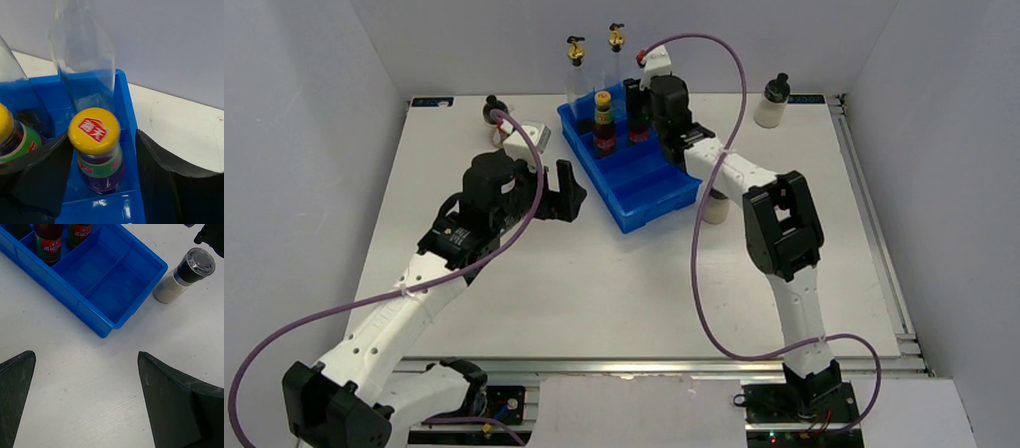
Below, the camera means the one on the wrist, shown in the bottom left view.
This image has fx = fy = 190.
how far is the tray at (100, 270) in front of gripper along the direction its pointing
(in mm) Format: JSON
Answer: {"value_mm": 325}
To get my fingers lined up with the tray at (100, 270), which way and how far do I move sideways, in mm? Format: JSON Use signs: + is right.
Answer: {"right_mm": 24}
